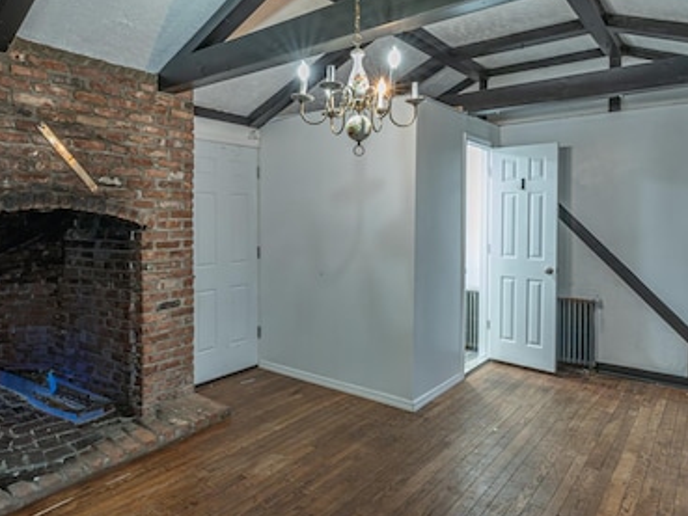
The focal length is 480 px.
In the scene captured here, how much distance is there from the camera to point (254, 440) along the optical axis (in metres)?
3.15

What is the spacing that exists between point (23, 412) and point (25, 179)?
1.65 m

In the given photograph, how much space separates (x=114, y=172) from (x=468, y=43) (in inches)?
113

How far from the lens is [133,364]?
10.8 ft

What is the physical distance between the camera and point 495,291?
468 centimetres

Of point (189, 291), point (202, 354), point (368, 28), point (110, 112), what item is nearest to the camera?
point (368, 28)

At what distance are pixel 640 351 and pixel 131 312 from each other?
4160 mm

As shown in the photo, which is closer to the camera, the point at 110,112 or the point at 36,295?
the point at 110,112

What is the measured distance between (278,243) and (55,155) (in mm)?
2040

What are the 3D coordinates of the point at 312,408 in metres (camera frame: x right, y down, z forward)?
(-0.24, 1.11, 3.65)

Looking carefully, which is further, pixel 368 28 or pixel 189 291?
pixel 189 291

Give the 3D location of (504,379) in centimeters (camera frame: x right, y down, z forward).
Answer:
(141, 105, 428)

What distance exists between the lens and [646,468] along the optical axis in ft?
9.29

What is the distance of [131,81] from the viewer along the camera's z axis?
10.0 feet

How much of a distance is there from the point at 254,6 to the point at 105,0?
2.59 ft

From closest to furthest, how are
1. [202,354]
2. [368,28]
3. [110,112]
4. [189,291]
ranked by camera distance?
1. [368,28]
2. [110,112]
3. [189,291]
4. [202,354]

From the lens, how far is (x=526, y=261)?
4444 millimetres

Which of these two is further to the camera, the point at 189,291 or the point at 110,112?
the point at 189,291

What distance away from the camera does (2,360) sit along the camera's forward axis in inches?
144

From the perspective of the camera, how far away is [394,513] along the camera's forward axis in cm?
243

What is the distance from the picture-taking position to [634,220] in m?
4.14

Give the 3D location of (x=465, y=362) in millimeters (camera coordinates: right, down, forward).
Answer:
(1100, 927, 4400)

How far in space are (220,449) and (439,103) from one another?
2.89 meters
